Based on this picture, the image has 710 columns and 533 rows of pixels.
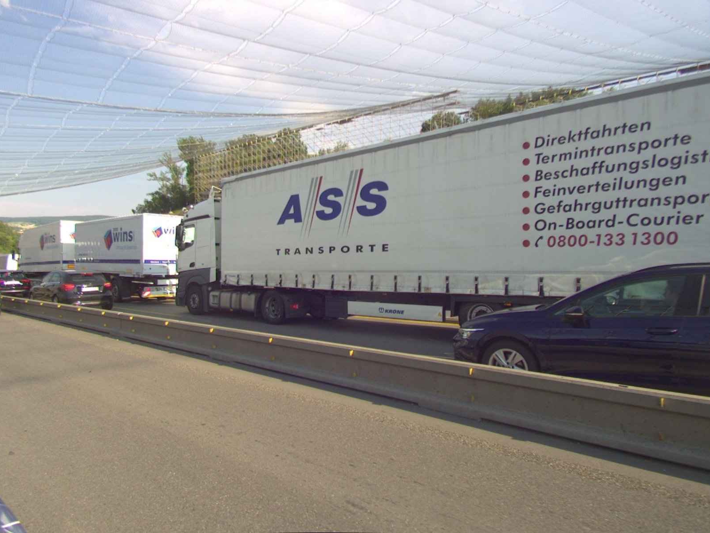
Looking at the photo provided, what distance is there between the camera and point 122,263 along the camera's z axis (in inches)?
707

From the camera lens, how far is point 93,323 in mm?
10440

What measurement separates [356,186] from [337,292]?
98.5 inches

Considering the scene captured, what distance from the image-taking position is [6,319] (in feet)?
42.4

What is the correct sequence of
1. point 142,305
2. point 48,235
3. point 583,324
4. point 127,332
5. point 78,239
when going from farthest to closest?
point 48,235
point 78,239
point 142,305
point 127,332
point 583,324

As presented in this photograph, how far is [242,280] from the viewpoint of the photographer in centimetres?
1216

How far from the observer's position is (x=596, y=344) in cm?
462

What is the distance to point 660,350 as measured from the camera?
4309mm

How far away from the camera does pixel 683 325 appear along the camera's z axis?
4263 mm

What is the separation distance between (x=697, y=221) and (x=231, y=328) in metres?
9.24

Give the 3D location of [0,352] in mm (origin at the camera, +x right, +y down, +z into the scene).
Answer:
(-6370, 1504, 7546)

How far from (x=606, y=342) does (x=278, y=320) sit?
803 centimetres

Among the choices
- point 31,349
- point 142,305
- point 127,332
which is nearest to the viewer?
point 31,349

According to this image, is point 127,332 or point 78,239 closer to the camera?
point 127,332

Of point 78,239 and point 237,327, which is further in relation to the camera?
point 78,239

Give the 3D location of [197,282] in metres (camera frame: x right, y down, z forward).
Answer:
(-4.92, 0.47, 13.49)

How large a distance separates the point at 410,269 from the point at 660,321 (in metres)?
4.90

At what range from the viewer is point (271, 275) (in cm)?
1140

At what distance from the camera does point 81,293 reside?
13921 millimetres

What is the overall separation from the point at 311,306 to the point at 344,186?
11.5 ft

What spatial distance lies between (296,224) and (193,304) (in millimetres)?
5153

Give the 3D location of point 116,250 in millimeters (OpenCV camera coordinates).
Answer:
(-10304, -684, 18407)

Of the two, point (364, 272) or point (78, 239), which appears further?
point (78, 239)
